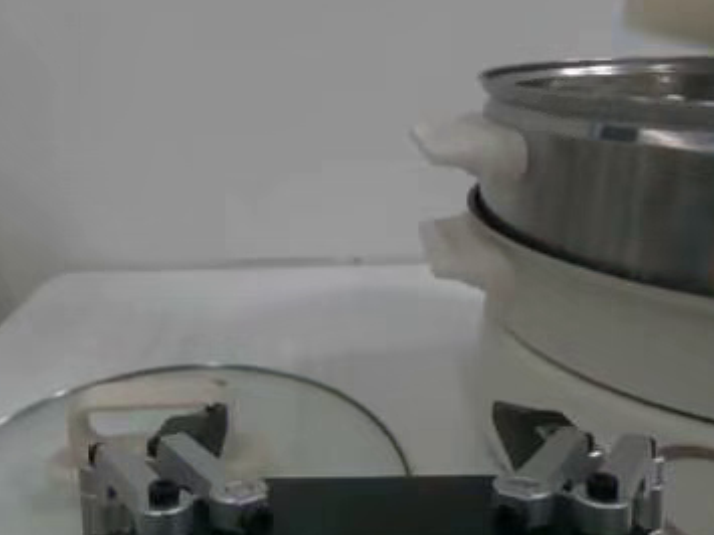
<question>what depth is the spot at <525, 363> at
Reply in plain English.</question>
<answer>I'd say 34.3 cm.</answer>
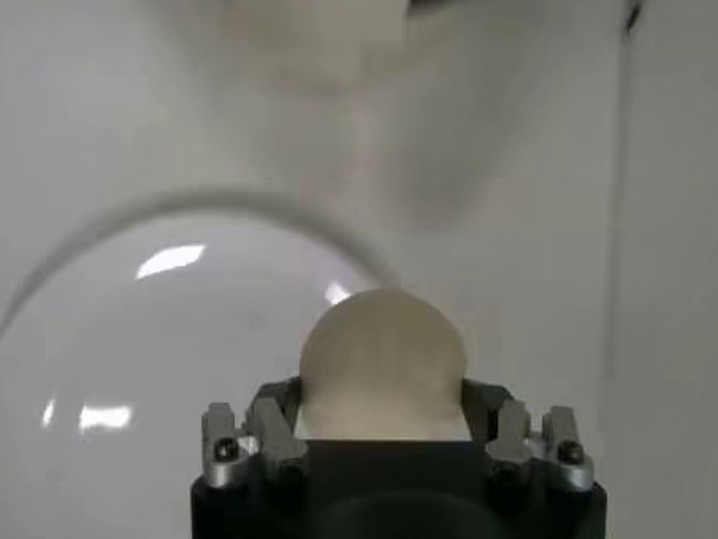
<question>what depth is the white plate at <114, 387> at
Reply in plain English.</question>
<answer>I'd say 36.0 cm.</answer>
